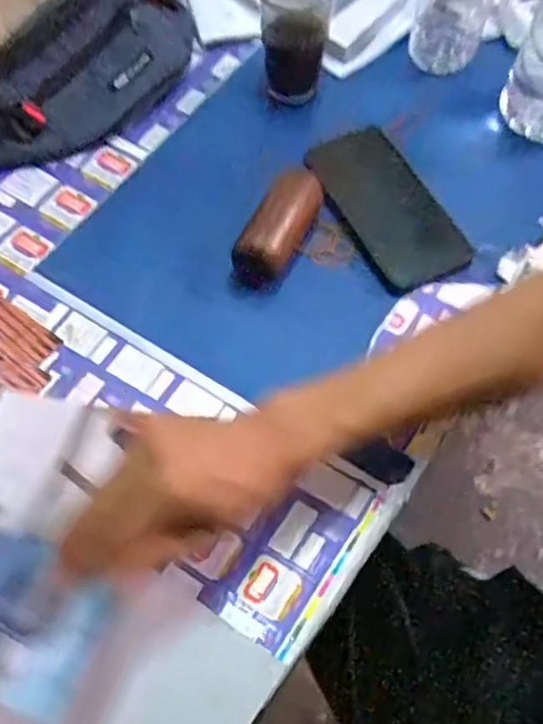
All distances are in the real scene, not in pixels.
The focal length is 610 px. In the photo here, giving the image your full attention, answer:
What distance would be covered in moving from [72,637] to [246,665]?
126 mm

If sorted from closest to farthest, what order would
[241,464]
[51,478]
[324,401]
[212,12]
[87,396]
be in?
1. [241,464]
2. [324,401]
3. [51,478]
4. [87,396]
5. [212,12]

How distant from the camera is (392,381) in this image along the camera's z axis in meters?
0.375

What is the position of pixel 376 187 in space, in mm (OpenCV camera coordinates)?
(87, -143, 567)

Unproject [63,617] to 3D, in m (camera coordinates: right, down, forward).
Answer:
(-0.112, 0.137, 0.305)

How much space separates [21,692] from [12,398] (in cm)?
23.7

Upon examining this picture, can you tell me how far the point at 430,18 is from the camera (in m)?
0.687

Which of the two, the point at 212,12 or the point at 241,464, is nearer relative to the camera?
the point at 241,464

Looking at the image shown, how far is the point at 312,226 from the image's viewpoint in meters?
0.552

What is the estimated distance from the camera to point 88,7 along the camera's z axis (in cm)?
62.0

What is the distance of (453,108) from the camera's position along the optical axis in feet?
2.116

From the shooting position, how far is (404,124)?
640 millimetres

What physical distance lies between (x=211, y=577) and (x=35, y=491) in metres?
0.136

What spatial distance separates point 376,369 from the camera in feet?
1.258

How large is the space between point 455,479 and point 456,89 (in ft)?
2.684

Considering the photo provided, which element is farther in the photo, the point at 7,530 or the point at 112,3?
the point at 112,3

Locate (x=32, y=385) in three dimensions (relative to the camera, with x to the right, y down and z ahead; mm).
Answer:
(-187, 20, 469)

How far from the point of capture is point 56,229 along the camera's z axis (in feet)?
1.828

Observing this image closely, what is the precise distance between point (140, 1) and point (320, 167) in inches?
9.91

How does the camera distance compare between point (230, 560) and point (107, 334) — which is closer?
point (230, 560)

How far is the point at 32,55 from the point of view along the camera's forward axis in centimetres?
58.8

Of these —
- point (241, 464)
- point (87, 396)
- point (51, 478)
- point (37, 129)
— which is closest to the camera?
point (241, 464)

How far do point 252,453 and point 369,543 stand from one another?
0.126 metres
